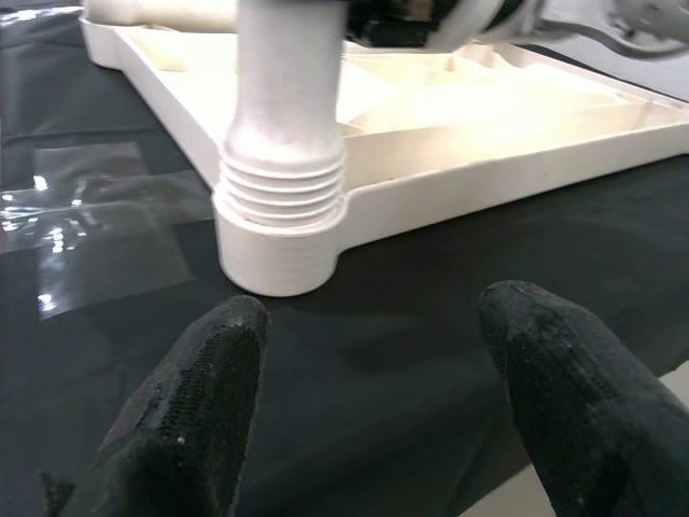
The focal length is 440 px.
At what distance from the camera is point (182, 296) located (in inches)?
7.74

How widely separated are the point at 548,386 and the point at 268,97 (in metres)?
0.132

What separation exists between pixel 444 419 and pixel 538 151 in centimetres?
19.0

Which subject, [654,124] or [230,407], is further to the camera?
[654,124]

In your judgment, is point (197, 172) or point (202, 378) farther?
point (197, 172)

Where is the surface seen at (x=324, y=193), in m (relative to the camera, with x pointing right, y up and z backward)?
(-0.010, 0.028, -0.181)

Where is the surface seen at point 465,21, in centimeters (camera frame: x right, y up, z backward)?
(4.1, 8.3, -14.9)

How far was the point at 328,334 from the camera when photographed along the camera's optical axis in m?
0.189

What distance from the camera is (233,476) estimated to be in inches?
2.87

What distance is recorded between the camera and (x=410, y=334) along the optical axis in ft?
0.639

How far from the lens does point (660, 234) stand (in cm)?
30.4

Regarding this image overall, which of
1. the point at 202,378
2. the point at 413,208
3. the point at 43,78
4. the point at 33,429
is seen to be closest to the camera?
the point at 202,378

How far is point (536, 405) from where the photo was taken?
0.243 ft

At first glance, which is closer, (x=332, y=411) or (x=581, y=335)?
(x=581, y=335)

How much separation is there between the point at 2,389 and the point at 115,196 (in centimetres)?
12.9

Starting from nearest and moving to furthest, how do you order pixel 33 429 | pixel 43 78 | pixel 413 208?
pixel 33 429, pixel 413 208, pixel 43 78

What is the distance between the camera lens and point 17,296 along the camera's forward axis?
184 millimetres

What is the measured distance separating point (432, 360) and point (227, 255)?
0.335 ft

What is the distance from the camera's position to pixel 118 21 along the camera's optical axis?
1.225 feet

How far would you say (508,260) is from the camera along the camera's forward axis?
25.3 centimetres

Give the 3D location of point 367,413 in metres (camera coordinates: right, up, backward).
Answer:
(0.008, -0.058, -0.166)

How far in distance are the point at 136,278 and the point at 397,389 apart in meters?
0.128

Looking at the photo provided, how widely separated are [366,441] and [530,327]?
4.12 inches
